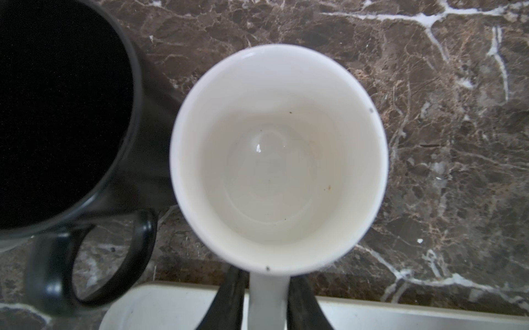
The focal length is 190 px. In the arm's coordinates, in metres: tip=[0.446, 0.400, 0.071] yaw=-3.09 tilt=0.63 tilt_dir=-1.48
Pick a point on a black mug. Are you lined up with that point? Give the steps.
Black mug: at (57, 114)
Where the gripper would land if lowered vertically: (262, 268)
Offset right in the picture ~ -0.105 m
Offset up in the picture ~ 0.075 m
Picture right, in the arm's axes = (cos(yaw), sin(yaw)) = (cos(-3.09), sin(-3.09)) = (-0.999, -0.052)
Picture up, in the arm's axes = (-sin(yaw), cos(yaw)) = (0.052, -0.999)
Move = offset right * picture right + offset up * picture up = -0.105 * (-0.999, -0.052) + 0.075 * (0.052, -0.999) = (0.109, -0.069) m
Goal = tip + move = (0.446, 0.400) + (0.109, -0.069) = (0.555, 0.331) m
Distance to move = sqrt(0.109**2 + (-0.069)**2) = 0.129 m
Lined up (within 0.02 m)? 0.129 >= 0.02, so no
